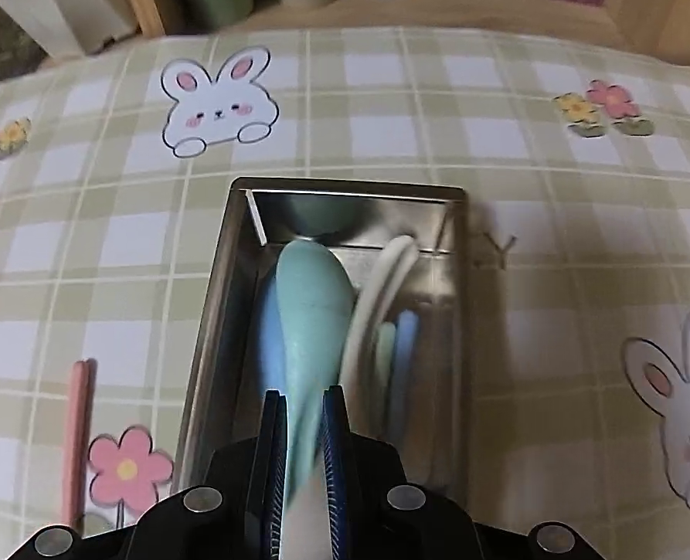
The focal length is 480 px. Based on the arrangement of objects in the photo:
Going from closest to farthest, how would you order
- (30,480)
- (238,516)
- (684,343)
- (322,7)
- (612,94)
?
(238,516) → (30,480) → (684,343) → (612,94) → (322,7)

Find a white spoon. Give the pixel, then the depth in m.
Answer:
(382,283), 0.199 m

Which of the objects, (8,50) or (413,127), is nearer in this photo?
(413,127)

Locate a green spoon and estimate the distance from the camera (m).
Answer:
[308, 283], 0.189 m

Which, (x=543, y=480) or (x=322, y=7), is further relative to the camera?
(x=322, y=7)

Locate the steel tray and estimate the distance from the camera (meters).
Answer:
(223,274), 0.174 meters

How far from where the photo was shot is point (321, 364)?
17.8 cm

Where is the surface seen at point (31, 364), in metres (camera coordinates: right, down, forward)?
(-0.154, 0.042, 0.197)

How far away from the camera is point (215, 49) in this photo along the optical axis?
0.298 meters

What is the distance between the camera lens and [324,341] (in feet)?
0.596

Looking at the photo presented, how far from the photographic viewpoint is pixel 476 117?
26.7 cm

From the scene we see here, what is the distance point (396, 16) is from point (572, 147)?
0.192m

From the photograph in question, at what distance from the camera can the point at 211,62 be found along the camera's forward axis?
11.49 inches

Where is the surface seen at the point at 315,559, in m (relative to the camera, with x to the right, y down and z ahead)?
(-0.008, 0.095, 0.143)

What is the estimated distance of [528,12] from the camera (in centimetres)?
36.6

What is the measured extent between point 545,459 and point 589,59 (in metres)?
0.291

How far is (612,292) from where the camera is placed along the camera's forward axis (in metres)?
0.214

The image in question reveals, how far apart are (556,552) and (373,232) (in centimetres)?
16.1

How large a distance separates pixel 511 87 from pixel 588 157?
69 millimetres

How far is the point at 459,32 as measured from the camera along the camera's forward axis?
1.015 ft
